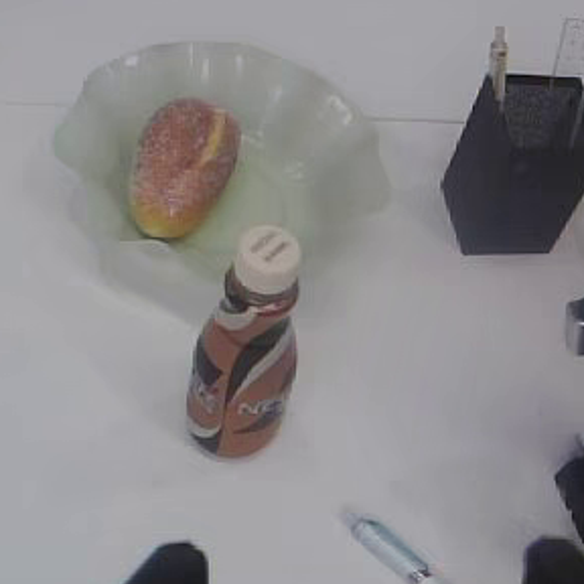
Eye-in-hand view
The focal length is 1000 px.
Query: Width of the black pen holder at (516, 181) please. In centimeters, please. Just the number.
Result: 9
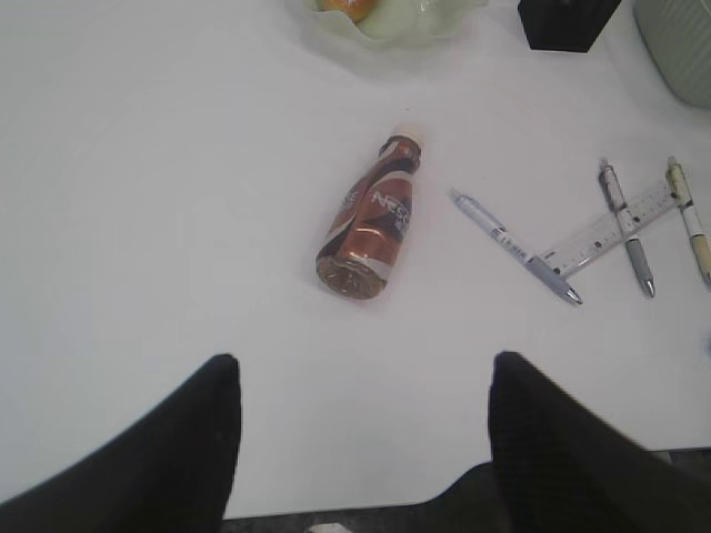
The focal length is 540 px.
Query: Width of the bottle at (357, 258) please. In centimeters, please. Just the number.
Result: 6
